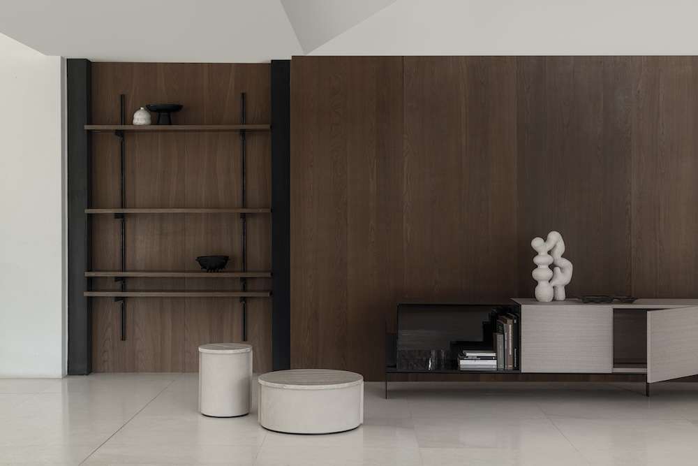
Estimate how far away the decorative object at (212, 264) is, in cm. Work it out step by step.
Endpoints: (195, 259), (229, 259)
True span ≈ 27.4 cm
Span in pixels = 229 - 195 = 34 px
Focal length ≈ 1060 px
Distance from the camera = focal length * true span / span in pixels = 1060 * 27.4 / 34 = 854.2 cm
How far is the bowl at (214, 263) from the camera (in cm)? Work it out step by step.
Endpoints: (195, 260), (229, 260)
True span ≈ 27.2 cm
Span in pixels = 229 - 195 = 34 px
Distance from the camera = focal length * true span / span in pixels = 1060 * 27.2 / 34 = 848.0 cm
